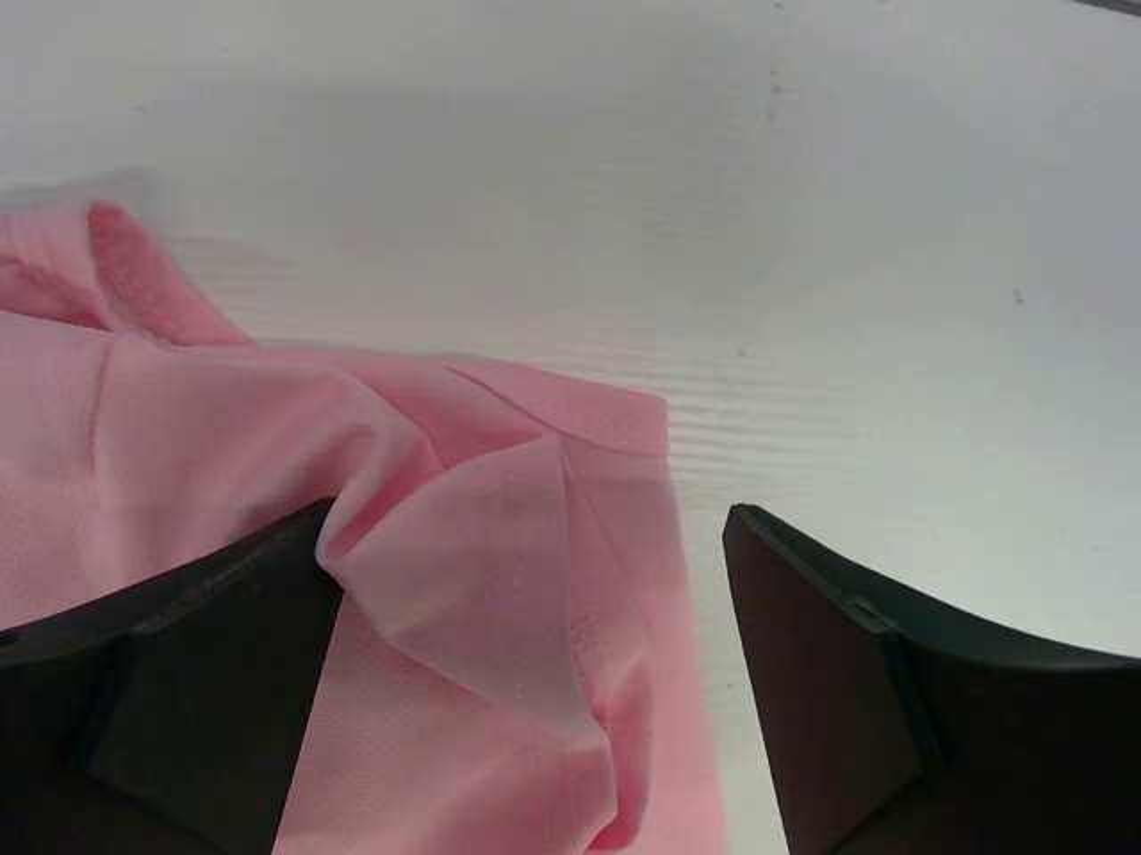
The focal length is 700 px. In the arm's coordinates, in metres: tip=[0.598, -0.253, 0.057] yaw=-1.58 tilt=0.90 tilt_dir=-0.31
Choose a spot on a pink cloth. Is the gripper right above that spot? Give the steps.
Pink cloth: pixel (508, 708)
Where the gripper would land: (537, 517)
Offset right in the picture ≈ -0.008 m
Offset up in the picture ≈ -0.040 m
Picture right, in the arm's axes = (cos(yaw), sin(yaw)) = (cos(-1.58), sin(-1.58)) = (-0.009, -1.000)
Picture up, in the arm's axes = (-sin(yaw), cos(yaw)) = (1.000, -0.009)
Move = offset right · picture right + offset up · picture up = -0.008 · (-0.009, -1.000) + (-0.040) · (1.000, -0.009) = (-0.040, 0.008) m
Target = tip + move = (0.598, -0.253) + (-0.040, 0.008) = (0.558, -0.245) m
Length of the move = √((-0.040)² + 0.008²) = 0.041 m
Lined up (within 0.02 m)? 0.041 ≥ 0.02, so no
